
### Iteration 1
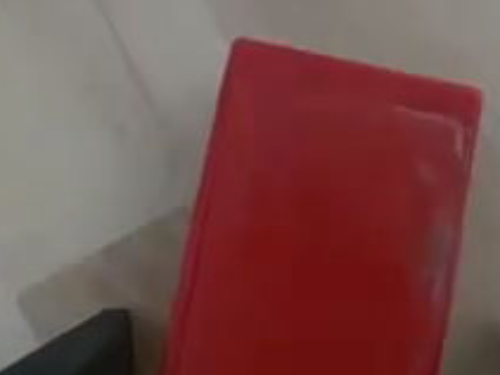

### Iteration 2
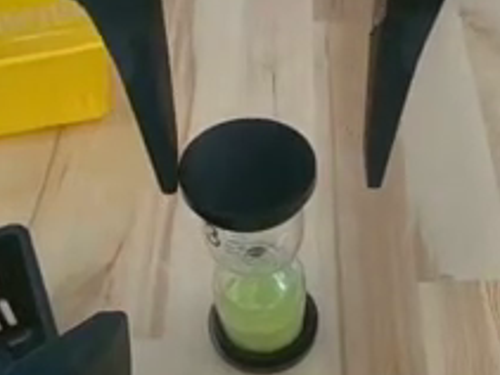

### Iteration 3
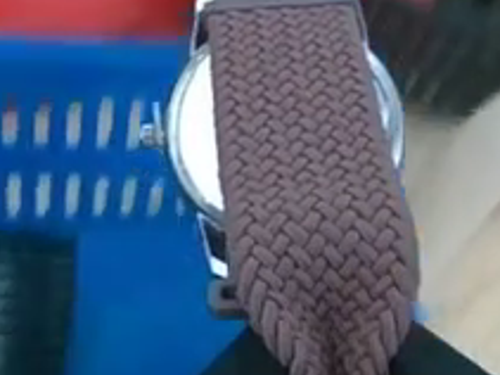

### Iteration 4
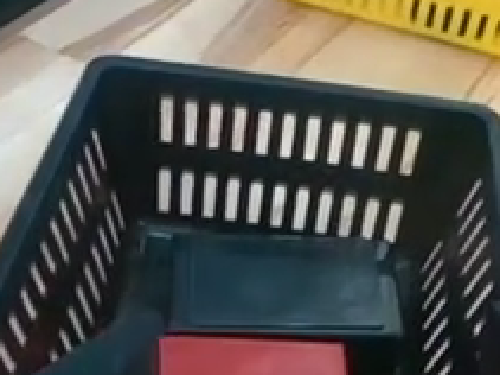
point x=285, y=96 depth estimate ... 0.210 m
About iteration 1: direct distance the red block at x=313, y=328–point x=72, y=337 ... 0.029 m
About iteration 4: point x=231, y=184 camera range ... 0.238 m
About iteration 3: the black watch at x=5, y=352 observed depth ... 0.153 m
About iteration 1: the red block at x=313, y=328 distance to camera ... 0.094 m
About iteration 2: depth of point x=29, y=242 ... 0.302 m
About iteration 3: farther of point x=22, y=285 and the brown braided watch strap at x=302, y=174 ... Point x=22, y=285
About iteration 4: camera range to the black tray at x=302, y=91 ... 0.209 m
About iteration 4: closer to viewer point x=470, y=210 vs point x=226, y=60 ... Point x=470, y=210
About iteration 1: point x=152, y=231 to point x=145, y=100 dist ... 0.020 m
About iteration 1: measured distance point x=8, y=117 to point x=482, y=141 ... 0.071 m
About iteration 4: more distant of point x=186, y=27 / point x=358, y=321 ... Point x=186, y=27
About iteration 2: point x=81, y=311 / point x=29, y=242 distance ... 0.055 m
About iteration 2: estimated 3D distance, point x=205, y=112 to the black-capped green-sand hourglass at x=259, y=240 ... 0.182 m
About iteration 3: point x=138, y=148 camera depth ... 0.181 m
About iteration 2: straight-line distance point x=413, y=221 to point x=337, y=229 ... 0.036 m
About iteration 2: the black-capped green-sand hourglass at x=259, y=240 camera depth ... 0.255 m
